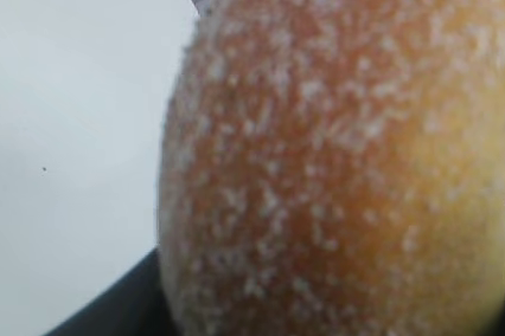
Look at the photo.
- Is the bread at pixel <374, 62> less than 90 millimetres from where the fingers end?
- Yes.
